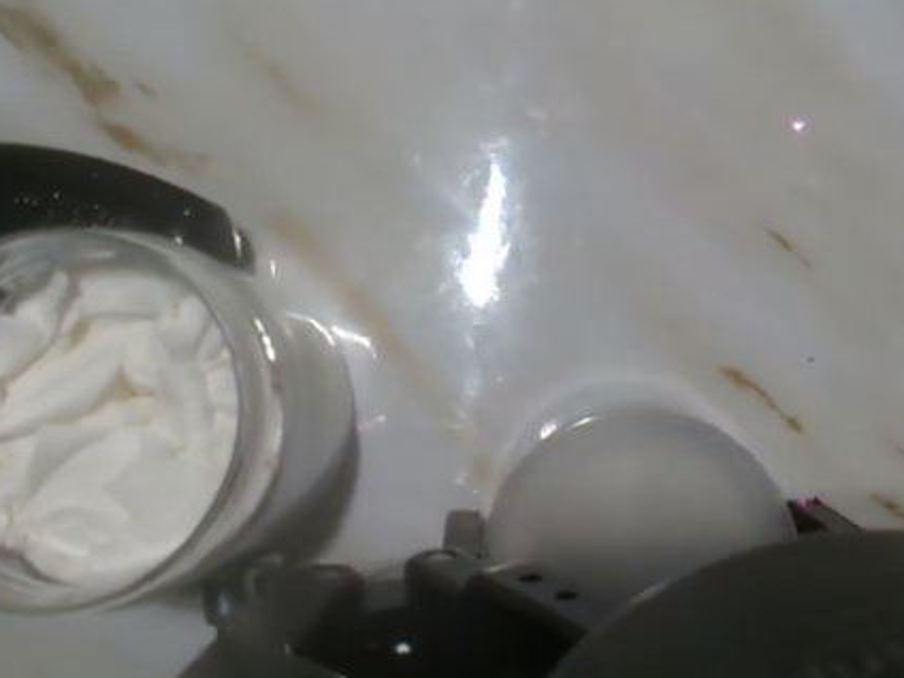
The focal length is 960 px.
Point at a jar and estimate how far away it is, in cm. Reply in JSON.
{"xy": [293, 442], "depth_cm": 17.6}
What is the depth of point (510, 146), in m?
0.23
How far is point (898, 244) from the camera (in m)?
0.22
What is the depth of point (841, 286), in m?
0.22
